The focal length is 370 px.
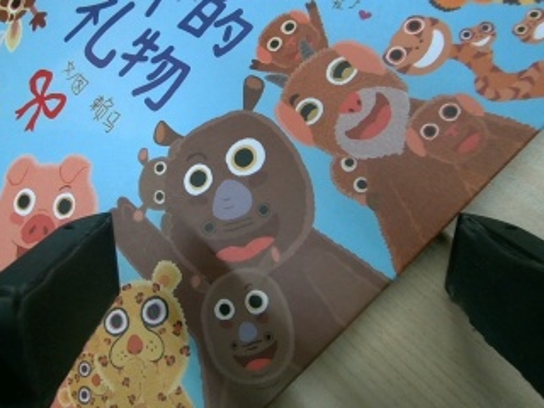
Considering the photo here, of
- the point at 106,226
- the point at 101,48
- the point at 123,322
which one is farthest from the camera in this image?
the point at 101,48

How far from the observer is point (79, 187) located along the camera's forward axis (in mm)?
128

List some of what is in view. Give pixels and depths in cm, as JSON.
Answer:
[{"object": "book", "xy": [230, 128], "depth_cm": 11.7}]

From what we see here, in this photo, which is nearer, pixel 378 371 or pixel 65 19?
pixel 378 371

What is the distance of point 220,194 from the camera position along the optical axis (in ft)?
0.373

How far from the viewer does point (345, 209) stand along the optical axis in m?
0.103

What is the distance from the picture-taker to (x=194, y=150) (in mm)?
119

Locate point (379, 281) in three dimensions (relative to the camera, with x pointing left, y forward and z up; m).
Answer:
(-0.028, 0.098, -0.020)

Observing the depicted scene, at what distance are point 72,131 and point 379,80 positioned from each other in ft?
0.358

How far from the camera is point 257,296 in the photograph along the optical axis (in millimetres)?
105

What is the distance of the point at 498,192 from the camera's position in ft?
0.338

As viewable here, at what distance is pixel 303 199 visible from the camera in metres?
0.107

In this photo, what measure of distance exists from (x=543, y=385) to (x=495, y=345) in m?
0.011

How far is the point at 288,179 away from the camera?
4.30 inches

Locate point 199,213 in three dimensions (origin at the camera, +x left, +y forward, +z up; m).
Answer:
(0.023, 0.114, -0.003)

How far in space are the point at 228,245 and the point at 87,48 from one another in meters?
0.099

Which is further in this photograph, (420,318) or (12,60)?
(12,60)

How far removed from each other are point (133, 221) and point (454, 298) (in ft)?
0.320
